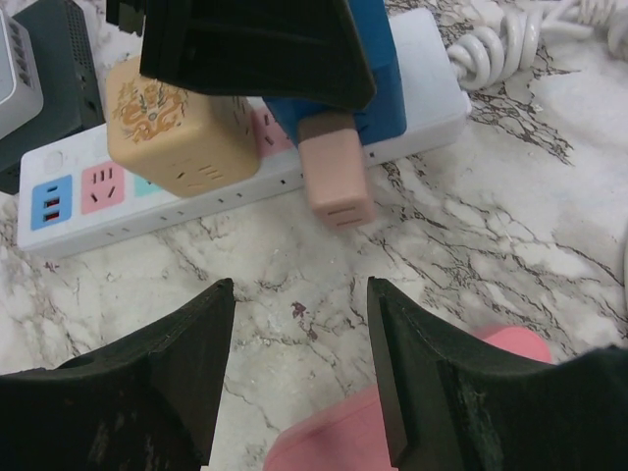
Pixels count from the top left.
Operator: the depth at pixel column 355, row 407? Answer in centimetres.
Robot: 16 cm
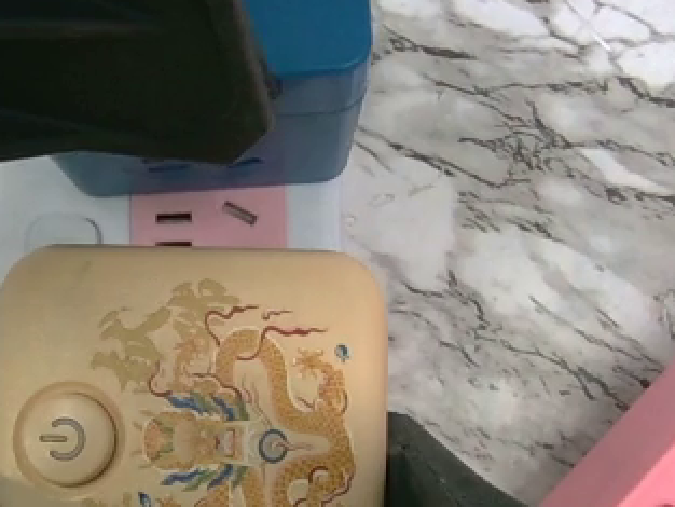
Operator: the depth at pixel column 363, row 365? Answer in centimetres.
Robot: 12 cm
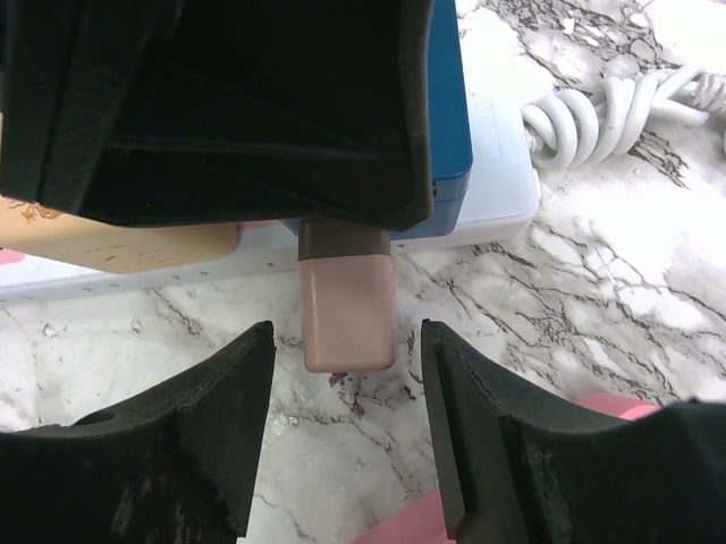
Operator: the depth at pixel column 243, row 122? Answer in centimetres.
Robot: 7 cm
